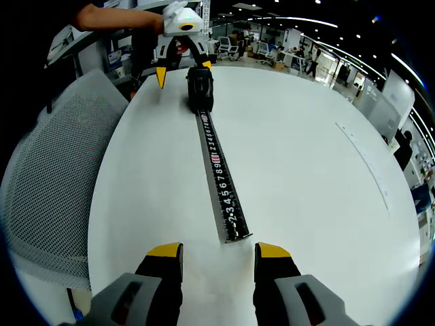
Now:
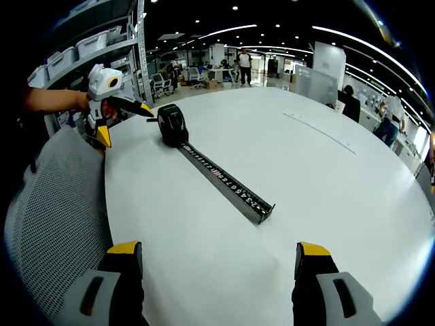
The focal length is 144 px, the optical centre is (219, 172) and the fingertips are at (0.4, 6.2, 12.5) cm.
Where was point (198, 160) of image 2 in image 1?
[206, 136]
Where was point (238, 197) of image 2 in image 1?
[218, 202]
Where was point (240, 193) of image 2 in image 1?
[225, 197]
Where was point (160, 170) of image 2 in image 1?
[167, 135]
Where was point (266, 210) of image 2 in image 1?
[241, 233]
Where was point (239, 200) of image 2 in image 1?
[218, 206]
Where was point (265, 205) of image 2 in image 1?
[243, 226]
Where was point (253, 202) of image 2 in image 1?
[233, 216]
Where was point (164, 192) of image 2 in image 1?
[156, 160]
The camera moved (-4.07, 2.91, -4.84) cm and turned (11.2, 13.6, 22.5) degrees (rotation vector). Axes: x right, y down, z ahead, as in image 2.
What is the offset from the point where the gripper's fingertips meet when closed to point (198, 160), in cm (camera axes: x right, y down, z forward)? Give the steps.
Match in image 1: (206, 136)
Lens distortion: small
Corrected for the turn = (206, 136) rotated by (-11.2, -13.6, -22.5) degrees = (164, 178)
Disparity in x = 164 - 198 = -34 px
Pixels from centre = 164 - 219 = -55 px
Depth = (focal length * move right - pixels from centre * move ahead) / disparity = (144 * (-4.07) - (-55) * (-4.84)) / (-34) = (-586.08 - 266.2) / (-34) = -852.28 / (-34) = 25.1 cm
Right of the camera = (x - centre x) * depth / focal length = (198 - 219) * 25.1 / 144 = -3.7 cm
Down from the camera = (y - centre y) * depth / focal length = (160 - 172) * 25.1 / 144 = -2.1 cm
Offset = (right, down, depth) - fingertips = (-3.7, -2.1, 25.1) - (0.4, 6.2, 12.5) = (-4.1, -8.3, 12.6) cm
Is that point where the fingertips would close? no
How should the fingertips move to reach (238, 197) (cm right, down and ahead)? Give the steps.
Match in image 1: (218, 202)
Lens distortion: small
Corrected for the turn = (218, 202) rotated by (-11.2, -13.6, -22.5) degrees = (201, 238)
Disparity in y = 238 - 197 = 41 px
Pixels from centre = 238 - 172 = 66 px
Depth = (focal length * move down - pixels from centre * move ahead) / disparity = (144 * 2.91 - 66 * (-4.84)) / 41 = (419.04 - (-319.44)) / 41 = 738.48 / 41 = 18.0 cm
Right of the camera = (x - centre x) * depth / focal length = (238 - 219) * 18.0 / 144 = 2.4 cm
Down from the camera = (y - centre y) * depth / focal length = (197 - 172) * 18.0 / 144 = 3.1 cm
Offset = (right, down, depth) - fingertips = (2.4, 3.1, 18.0) - (0.4, 6.2, 12.5) = (2.0, -3.1, 5.5) cm
Is that point where the fingertips would close? no
